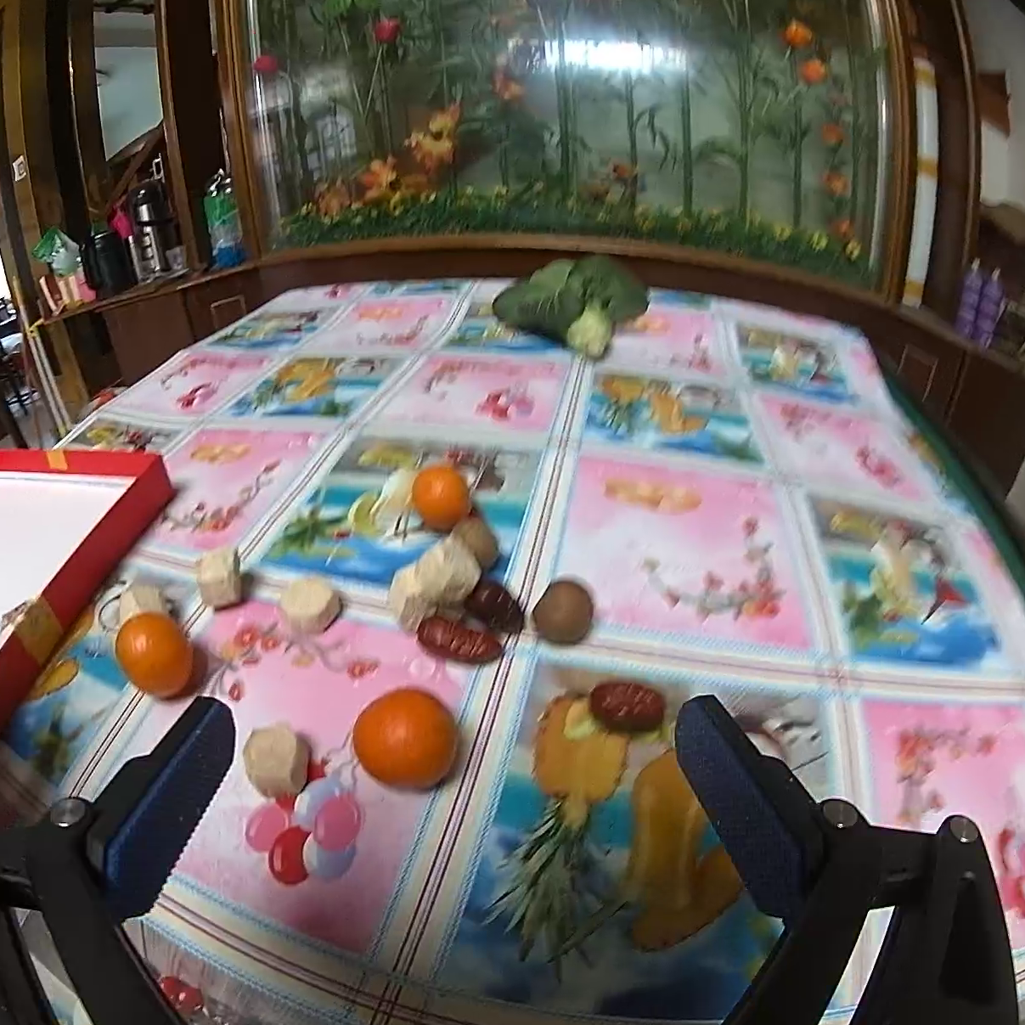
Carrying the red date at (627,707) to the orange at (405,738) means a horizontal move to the left in the frame.
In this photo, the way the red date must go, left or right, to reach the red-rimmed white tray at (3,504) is left.
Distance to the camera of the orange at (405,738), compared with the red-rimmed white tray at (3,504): closer.
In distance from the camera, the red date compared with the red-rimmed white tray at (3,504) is closer.
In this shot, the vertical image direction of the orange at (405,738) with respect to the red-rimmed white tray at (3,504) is down.
